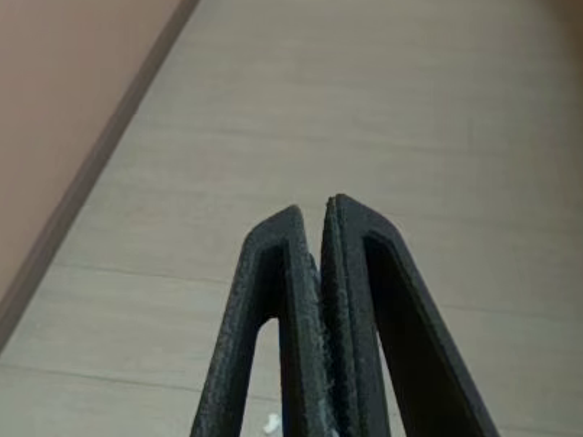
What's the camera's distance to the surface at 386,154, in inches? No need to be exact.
57 in
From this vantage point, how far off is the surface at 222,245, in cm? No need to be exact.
123 cm
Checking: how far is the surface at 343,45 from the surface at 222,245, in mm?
666 mm
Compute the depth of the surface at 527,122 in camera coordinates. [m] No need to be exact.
1.54 m
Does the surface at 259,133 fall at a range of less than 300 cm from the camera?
yes
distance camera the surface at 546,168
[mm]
1419 mm
